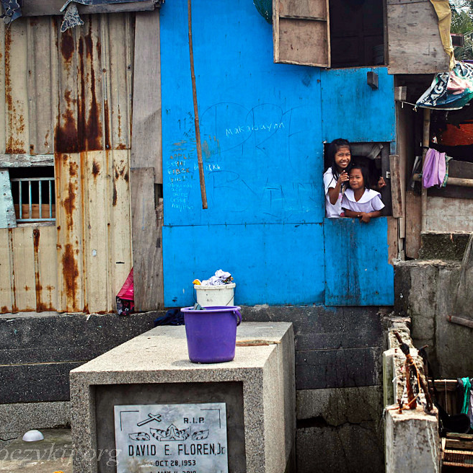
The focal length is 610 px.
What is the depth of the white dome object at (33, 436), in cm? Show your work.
Edges: (22, 438), (43, 436)
Physical size ≈ 24.9 cm
Size in the image = √((43 − 22)² + (438 − 436)²) = 21 px
Distance = focal length × physical size / size in the image = 610 × 24.9 / 21 = 723.3 cm
